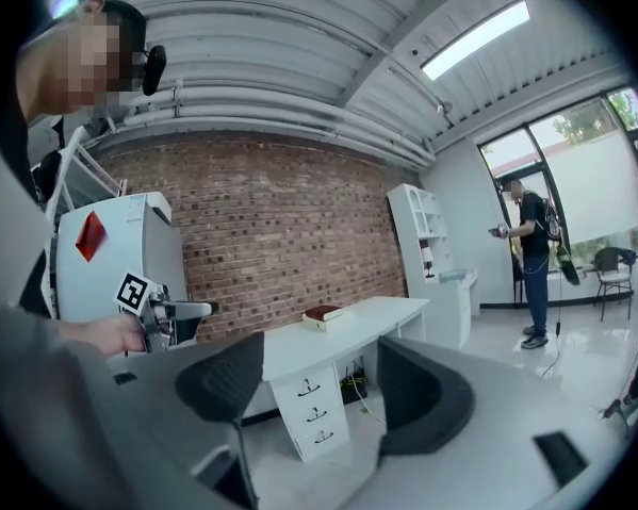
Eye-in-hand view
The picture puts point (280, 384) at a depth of 0.6 m.
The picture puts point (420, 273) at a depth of 1.6 m.
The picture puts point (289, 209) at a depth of 1.3 m.
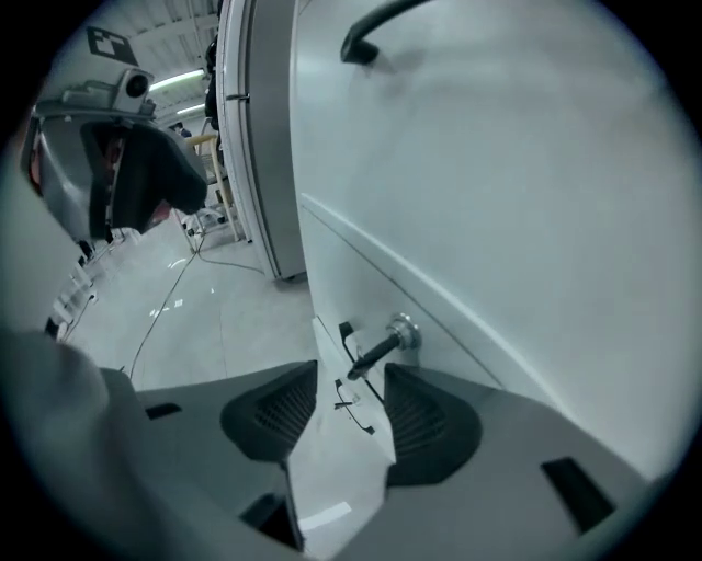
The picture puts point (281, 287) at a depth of 0.7 m.
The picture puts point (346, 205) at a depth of 0.1 m.
